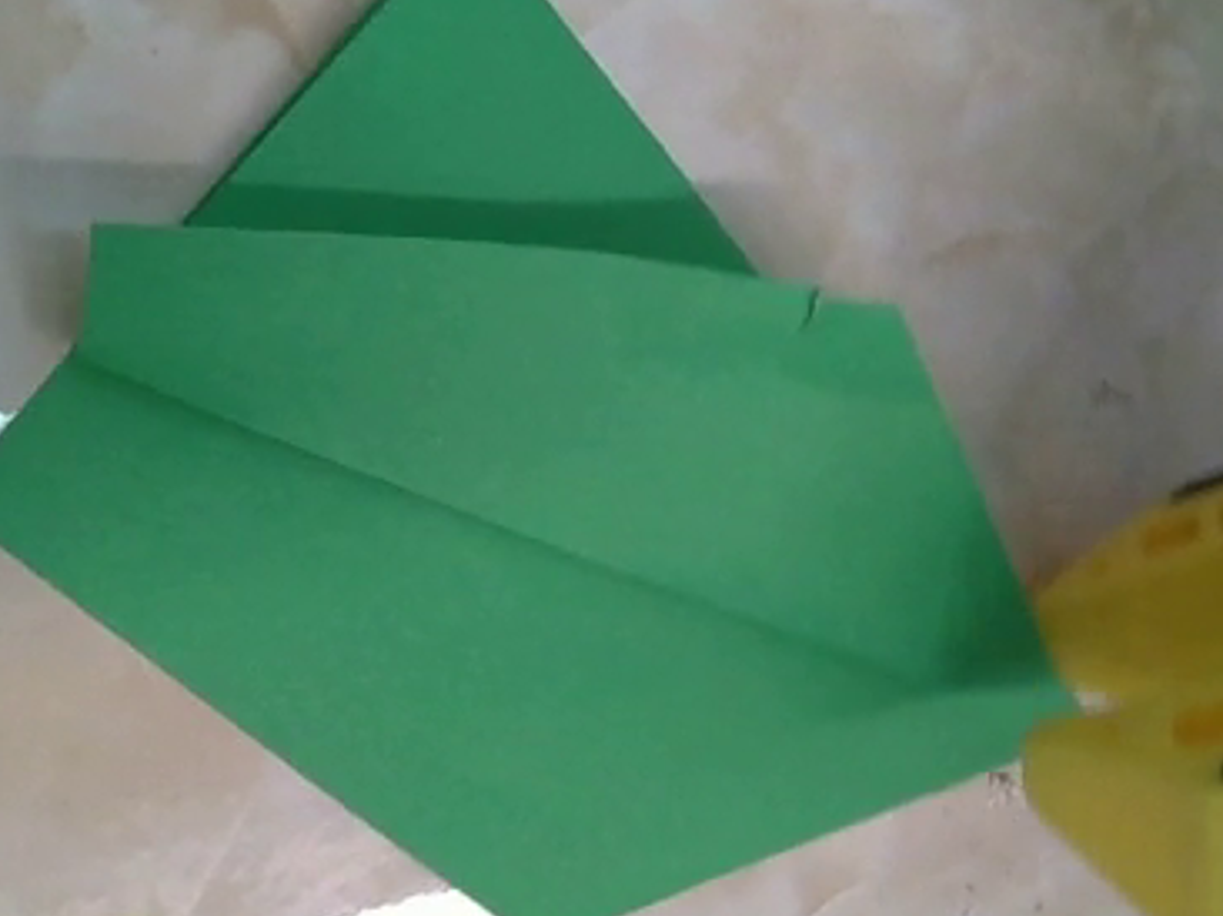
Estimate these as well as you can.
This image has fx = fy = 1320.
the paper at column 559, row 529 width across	9.3 cm
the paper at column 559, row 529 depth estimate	17.9 cm
